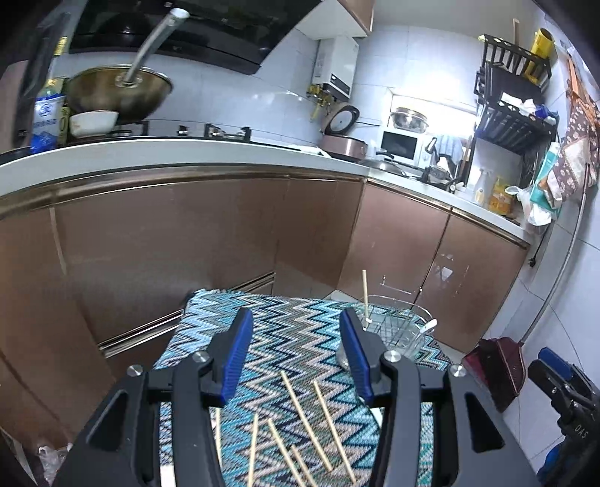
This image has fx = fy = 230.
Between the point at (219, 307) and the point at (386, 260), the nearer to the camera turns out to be the point at (219, 307).
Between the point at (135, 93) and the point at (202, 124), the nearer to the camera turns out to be the point at (135, 93).
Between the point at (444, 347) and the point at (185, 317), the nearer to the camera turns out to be the point at (185, 317).
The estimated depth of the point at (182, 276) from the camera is 47 centimetres.
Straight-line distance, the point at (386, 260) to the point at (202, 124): 111 centimetres.
